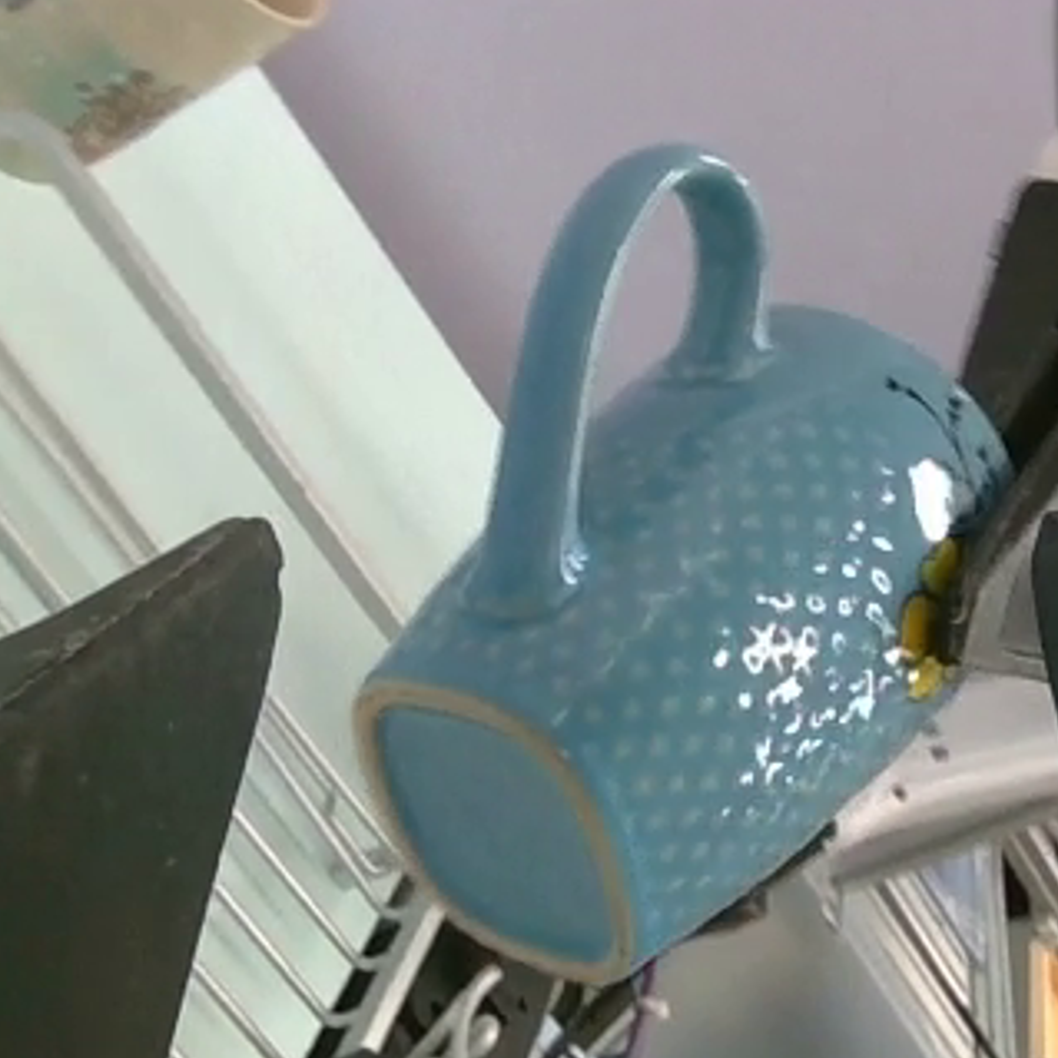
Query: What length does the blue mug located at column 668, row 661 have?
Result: approx. 0.118 metres
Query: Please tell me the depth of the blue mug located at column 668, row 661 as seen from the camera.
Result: approx. 0.178 metres
